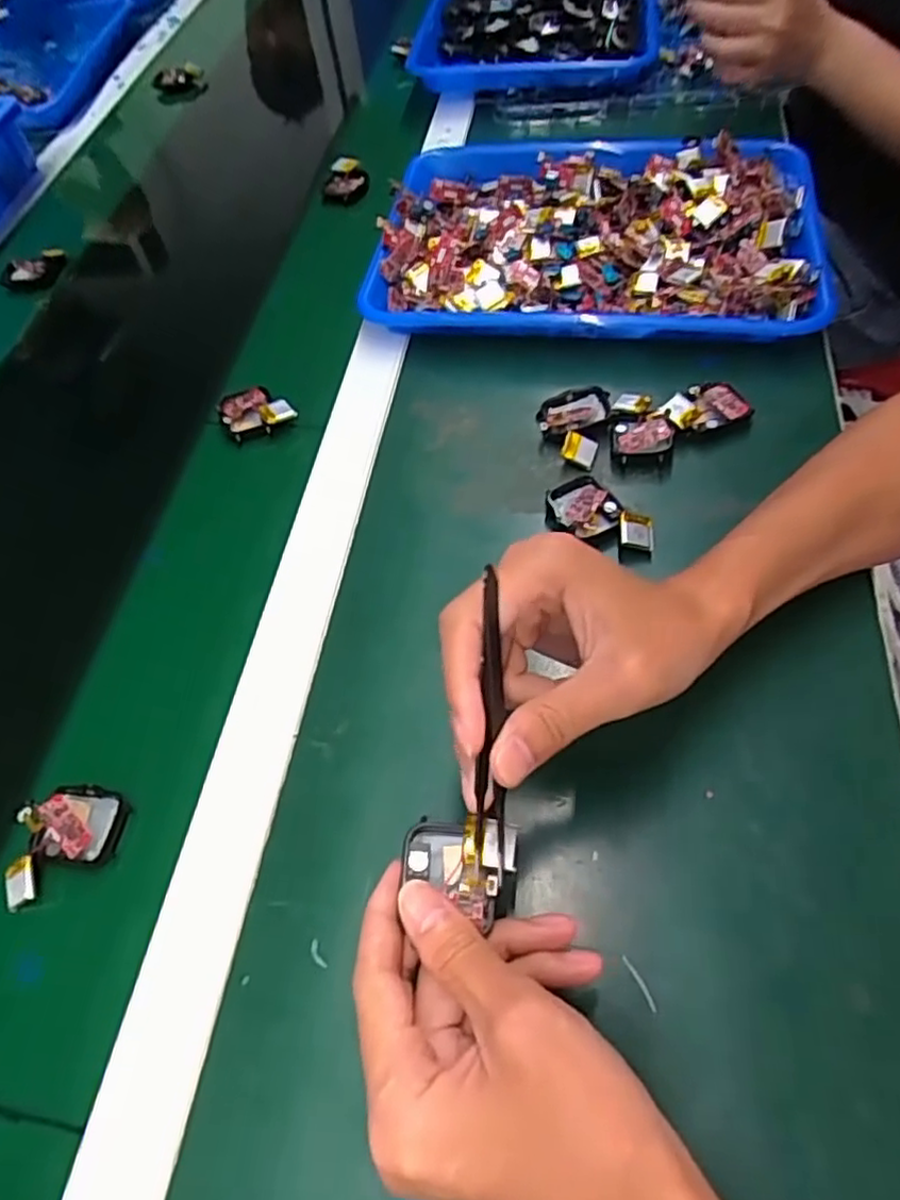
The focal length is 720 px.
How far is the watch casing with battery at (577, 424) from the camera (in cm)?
47.2
